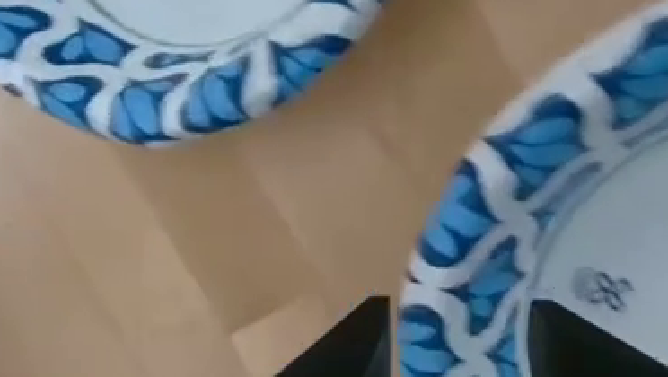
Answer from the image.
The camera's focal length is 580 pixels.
<question>Could you check which is nearer to the camera, the spot at pixel x=478, y=200 or the spot at pixel x=101, y=162?</question>
<answer>the spot at pixel x=478, y=200</answer>
<question>From this vantage point, how far off is the spot at pixel x=397, y=230? Round it. Write numbers in words.</question>
<answer>nineteen centimetres</answer>
<question>please estimate depth for the spot at pixel x=8, y=232
Round it. Write numbers in words.</question>
<answer>twenty-six centimetres</answer>
<question>The spot at pixel x=36, y=352 is how far from the camera? Round it. Write numbers in words.</question>
<answer>twenty-seven centimetres</answer>
<question>Depth of the spot at pixel x=105, y=164 from the viewer? Round it. Write numbers in words.</question>
<answer>twenty-three centimetres</answer>
<question>Find the depth of the spot at pixel x=22, y=352. Round it. Write numbers in words.</question>
<answer>twenty-seven centimetres</answer>
<question>If I drew a straight line from the spot at pixel x=22, y=352 to the spot at pixel x=101, y=162, how long would it be? Round it. Write numbers in words.</question>
<answer>ten centimetres</answer>
<question>What's the length of the vector from the spot at pixel x=105, y=164 to the spot at pixel x=8, y=232? Round it. Write numbers in words.</question>
<answer>six centimetres</answer>
